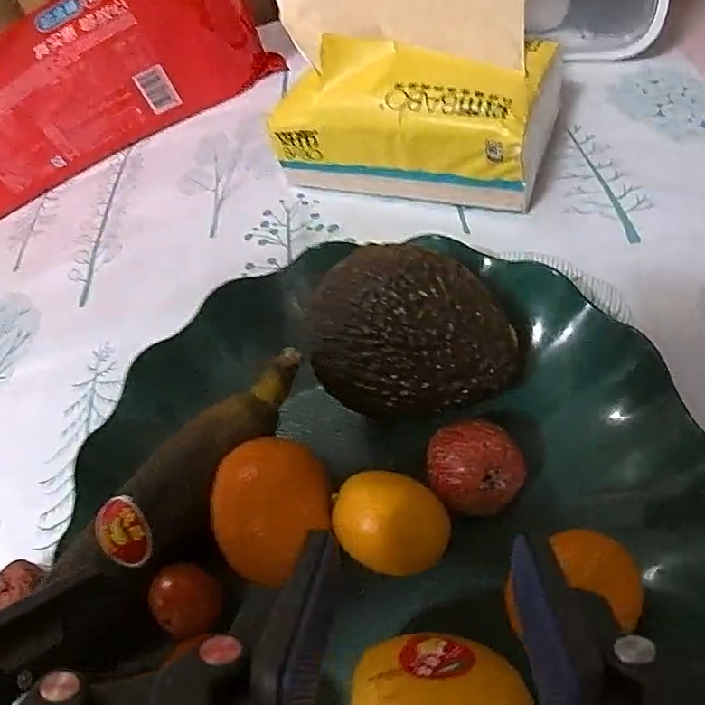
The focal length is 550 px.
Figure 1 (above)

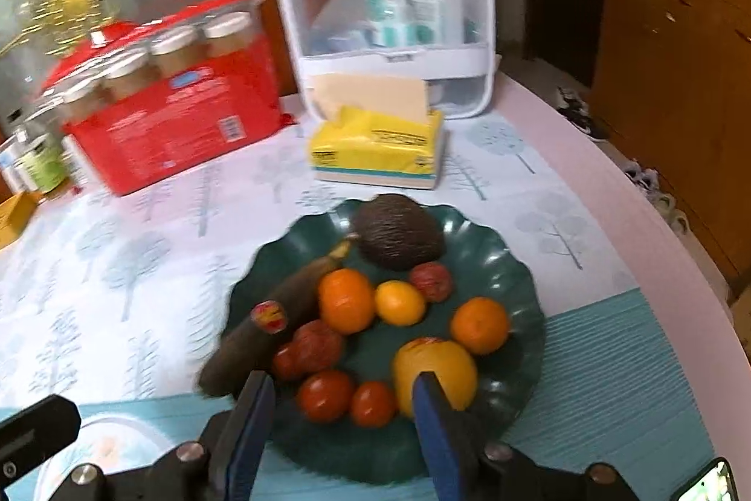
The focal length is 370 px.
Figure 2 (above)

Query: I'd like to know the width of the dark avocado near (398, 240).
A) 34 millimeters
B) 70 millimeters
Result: B
